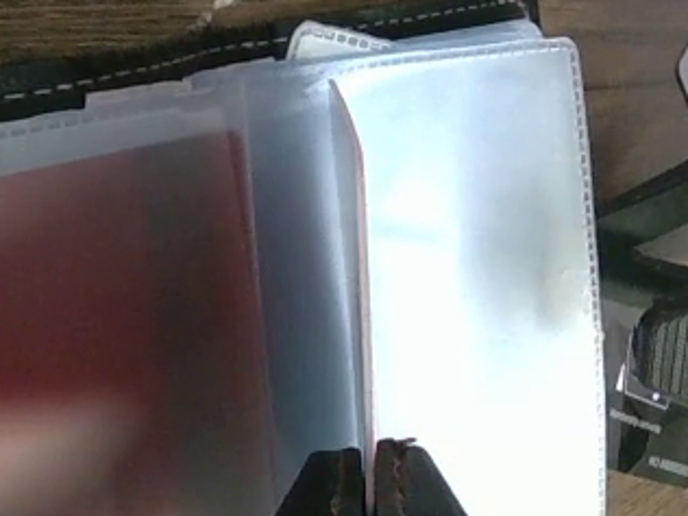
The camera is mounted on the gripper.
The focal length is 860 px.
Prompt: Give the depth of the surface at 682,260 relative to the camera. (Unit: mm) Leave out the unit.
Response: 231

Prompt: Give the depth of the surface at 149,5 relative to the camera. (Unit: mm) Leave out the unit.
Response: 116

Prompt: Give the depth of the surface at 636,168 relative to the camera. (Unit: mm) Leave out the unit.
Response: 209

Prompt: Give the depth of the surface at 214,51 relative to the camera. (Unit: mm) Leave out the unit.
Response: 124

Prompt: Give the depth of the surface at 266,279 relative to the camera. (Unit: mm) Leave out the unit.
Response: 123

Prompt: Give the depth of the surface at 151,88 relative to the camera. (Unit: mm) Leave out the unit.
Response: 112

